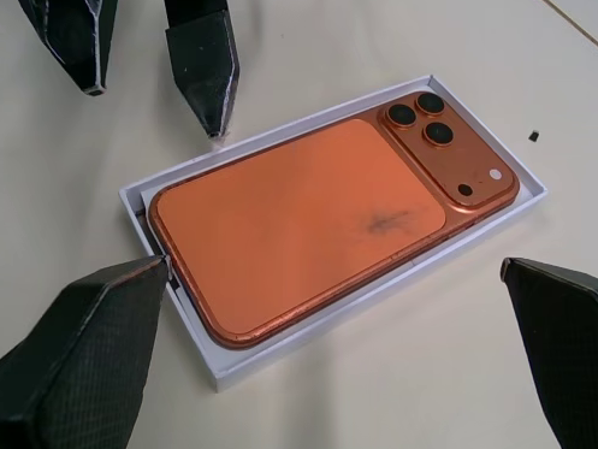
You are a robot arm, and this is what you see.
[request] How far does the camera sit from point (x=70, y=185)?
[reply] I'd estimate 21 cm.
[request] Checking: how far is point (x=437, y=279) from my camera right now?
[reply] It's roughly 20 cm from the lens.
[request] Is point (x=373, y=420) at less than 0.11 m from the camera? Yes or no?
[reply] no
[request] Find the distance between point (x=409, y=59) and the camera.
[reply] 29 cm, roughly.
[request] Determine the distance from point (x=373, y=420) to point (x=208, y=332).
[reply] Estimated: 7 cm.
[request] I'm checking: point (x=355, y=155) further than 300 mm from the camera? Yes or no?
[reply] no
